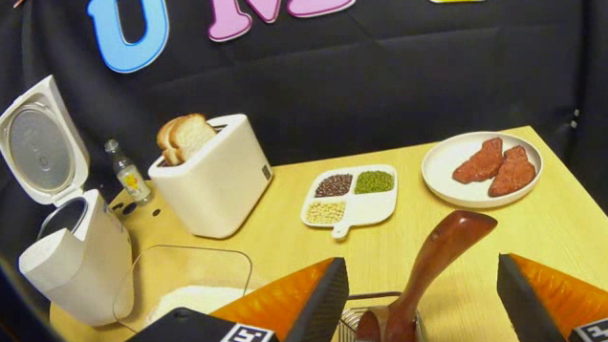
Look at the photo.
| nearer to lens (the white toaster at 212,182 / the point at 301,134) | The white toaster at 212,182 |
| nearer the camera, the point at 415,242 or the point at 282,188 | The point at 415,242 |
| farther from viewpoint the point at 319,203 vs the wooden spoon at 421,274 | The point at 319,203 |
| range to the point at 396,173 | 50.6cm |
| deeper of the point at 300,184 and the point at 462,238 | The point at 300,184 |
